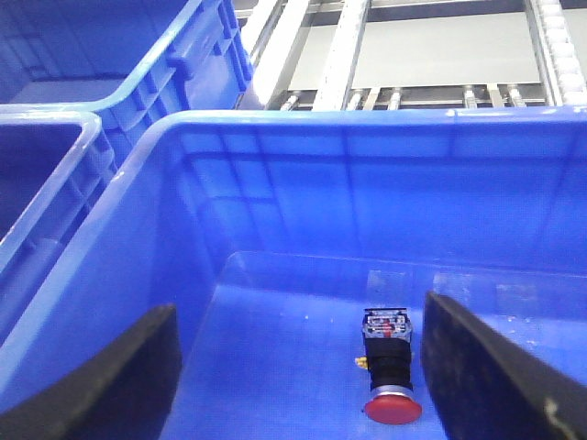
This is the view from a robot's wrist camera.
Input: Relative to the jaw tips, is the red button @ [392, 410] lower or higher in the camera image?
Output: lower
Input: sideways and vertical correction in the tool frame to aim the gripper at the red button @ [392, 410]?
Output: right 6.3 centimetres and down 15.5 centimetres
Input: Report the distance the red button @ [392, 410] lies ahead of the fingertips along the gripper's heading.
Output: 13.1 centimetres
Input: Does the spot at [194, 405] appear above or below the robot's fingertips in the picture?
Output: below
